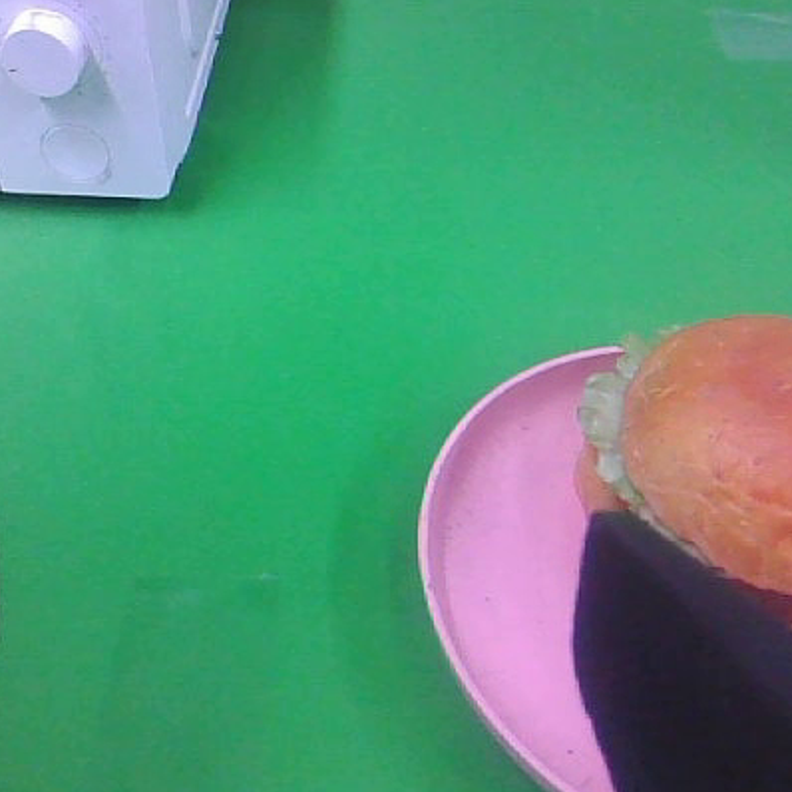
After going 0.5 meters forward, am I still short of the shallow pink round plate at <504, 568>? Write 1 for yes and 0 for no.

0

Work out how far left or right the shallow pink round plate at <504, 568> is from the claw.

3.3 inches right

